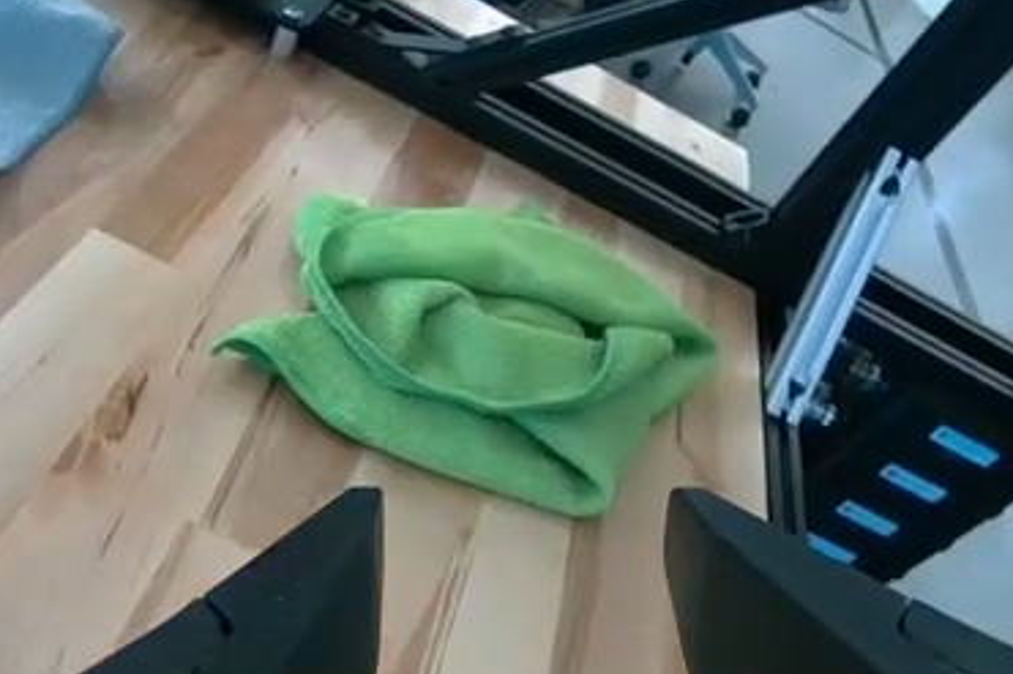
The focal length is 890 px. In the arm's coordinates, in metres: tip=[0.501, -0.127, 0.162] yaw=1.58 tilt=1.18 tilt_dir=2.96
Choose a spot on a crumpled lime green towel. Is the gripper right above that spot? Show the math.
Crumpled lime green towel: at (484, 347)
Spot straight below the gripper: below the image
Error right in the image ≈ 0.059 m
Error up in the image ≈ 0.190 m
Image right, in the arm's axes = (cos(yaw), sin(yaw)) = (cos(1.58), sin(1.58)) = (-0.009, 1.000)
Image up, in the arm's axes = (-sin(yaw), cos(yaw)) = (-1.000, -0.009)
Move = error right × image right + error up × image up = 0.059 × (-0.009, 1.000) + 0.190 × (-1.000, -0.009) = (-0.191, 0.057) m
Goal = tip + move = (0.501, -0.127) + (-0.191, 0.057) = (0.310, -0.070) m
Length of the move = √((-0.191)² + 0.057²) = 0.199 m
Lined up (within 0.02 m)? 0.199 ≥ 0.02, so no
